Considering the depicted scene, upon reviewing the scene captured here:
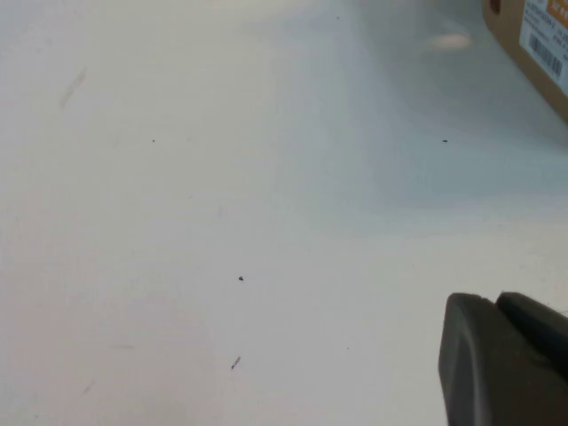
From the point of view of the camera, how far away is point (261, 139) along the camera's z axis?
1.228 ft

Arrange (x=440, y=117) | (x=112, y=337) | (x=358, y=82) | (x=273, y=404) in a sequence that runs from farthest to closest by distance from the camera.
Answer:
1. (x=358, y=82)
2. (x=440, y=117)
3. (x=112, y=337)
4. (x=273, y=404)

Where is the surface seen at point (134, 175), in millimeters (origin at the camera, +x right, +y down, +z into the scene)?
(-98, -33, 361)

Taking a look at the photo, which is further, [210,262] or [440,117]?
[440,117]

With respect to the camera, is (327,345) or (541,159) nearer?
(327,345)

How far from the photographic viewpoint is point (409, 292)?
0.264 m

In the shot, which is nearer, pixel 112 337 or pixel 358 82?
pixel 112 337

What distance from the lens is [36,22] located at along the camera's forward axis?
57.9cm

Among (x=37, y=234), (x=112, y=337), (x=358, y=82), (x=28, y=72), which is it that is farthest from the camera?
(x=28, y=72)

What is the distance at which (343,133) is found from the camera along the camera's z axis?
369mm

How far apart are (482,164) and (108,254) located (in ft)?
0.746

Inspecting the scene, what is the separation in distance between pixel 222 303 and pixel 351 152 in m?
0.141

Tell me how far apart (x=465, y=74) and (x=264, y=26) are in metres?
0.201

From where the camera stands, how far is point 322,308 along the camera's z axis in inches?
10.33

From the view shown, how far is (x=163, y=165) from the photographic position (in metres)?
0.365

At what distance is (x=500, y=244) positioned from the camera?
28.0cm

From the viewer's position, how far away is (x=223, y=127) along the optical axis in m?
0.392

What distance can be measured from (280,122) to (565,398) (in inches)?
13.15

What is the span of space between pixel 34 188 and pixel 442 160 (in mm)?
265

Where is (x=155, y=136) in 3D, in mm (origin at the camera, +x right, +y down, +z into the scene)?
(-91, -64, 393)

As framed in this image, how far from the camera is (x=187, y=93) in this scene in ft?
1.421

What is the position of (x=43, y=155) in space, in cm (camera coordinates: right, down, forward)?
(-16.9, -4.9, 38.7)

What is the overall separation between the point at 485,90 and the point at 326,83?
116mm
